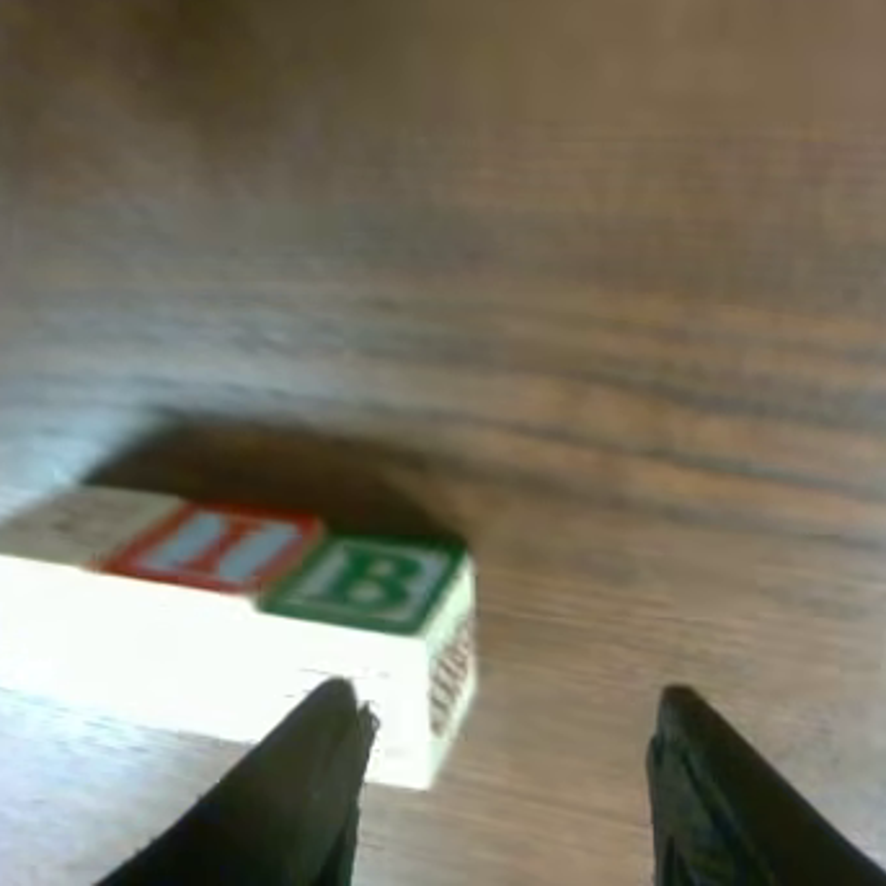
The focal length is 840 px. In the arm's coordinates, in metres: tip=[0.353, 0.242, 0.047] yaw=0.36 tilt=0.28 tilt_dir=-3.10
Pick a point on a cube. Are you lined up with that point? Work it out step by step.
Cube: at (166, 610)
Going straight down, the gripper lands at: (589, 509)
Offset right in the image ≈ -0.066 m
Offset up in the image ≈ -0.013 m
Image right, in the arm's axes = (cos(yaw), sin(yaw)) = (cos(0.36), sin(0.36)) = (0.936, 0.352)
Image up, in the arm's axes = (-sin(yaw), cos(yaw)) = (-0.352, 0.936)
Move = offset right × image right + offset up × image up = -0.066 × (0.936, 0.352) + (-0.013) × (-0.352, 0.936) = (-0.057, -0.035) m
New position = tip + move = (0.353, 0.242) + (-0.057, -0.035) = (0.296, 0.207) m
Length of the move = √((-0.057)² + (-0.035)²) = 0.067 m
Lined up (within 0.02 m)? 0.067 ≥ 0.02, so no
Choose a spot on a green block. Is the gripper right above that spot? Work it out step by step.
Green block: at (368, 585)
Going straight down, the gripper lands at: (589, 509)
Offset right in the image ≈ -0.035 m
Offset up in the image ≈ -0.010 m
Image right, in the arm's axes = (cos(yaw), sin(yaw)) = (cos(0.36), sin(0.36)) = (0.936, 0.352)
Image up, in the arm's axes = (-sin(yaw), cos(yaw)) = (-0.352, 0.936)
Move = offset right × image right + offset up × image up = -0.035 × (0.936, 0.352) + (-0.010) × (-0.352, 0.936) = (-0.029, -0.022) m
New position = tip + move = (0.353, 0.242) + (-0.029, -0.022) = (0.324, 0.220) m
Length of the move = √((-0.029)² + (-0.022)²) = 0.036 m
Lined up (within 0.02 m)? 0.036 ≥ 0.02, so no
